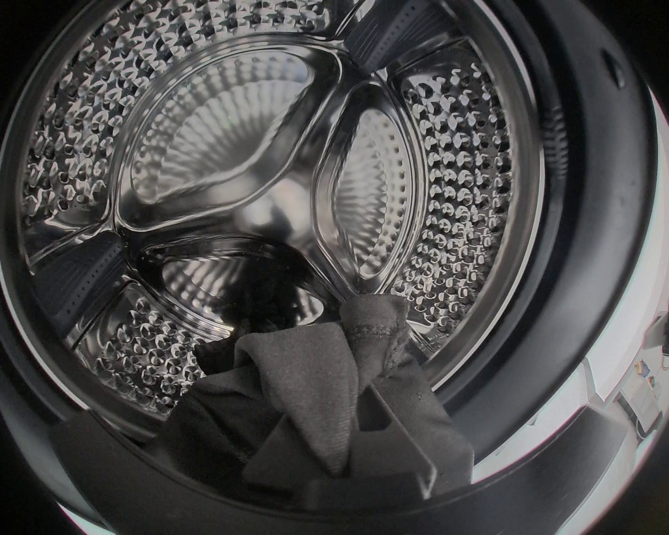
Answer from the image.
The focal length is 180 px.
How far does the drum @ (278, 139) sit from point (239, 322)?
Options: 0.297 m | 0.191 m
0.297 m
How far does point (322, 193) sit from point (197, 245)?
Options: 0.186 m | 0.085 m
0.186 m
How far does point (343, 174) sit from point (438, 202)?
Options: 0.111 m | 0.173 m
0.173 m
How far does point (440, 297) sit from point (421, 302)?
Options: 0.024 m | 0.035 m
0.035 m
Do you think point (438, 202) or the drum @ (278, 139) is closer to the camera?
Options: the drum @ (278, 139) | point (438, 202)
the drum @ (278, 139)
